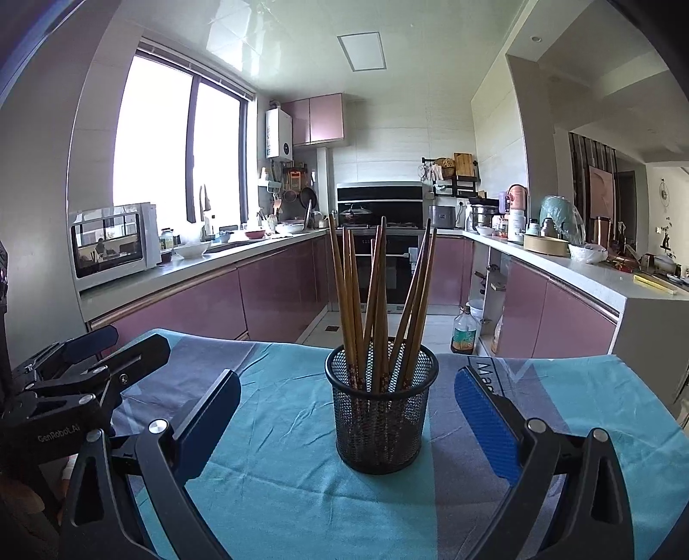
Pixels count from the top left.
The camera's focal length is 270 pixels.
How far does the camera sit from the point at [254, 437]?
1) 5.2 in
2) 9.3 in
2
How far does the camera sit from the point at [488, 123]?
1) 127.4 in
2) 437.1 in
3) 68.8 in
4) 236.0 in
3
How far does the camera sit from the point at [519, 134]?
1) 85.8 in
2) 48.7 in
2
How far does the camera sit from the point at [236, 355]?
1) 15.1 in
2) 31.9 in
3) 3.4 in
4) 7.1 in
1
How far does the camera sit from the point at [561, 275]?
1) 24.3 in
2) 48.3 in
1
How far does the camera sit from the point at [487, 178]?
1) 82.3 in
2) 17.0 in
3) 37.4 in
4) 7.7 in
1
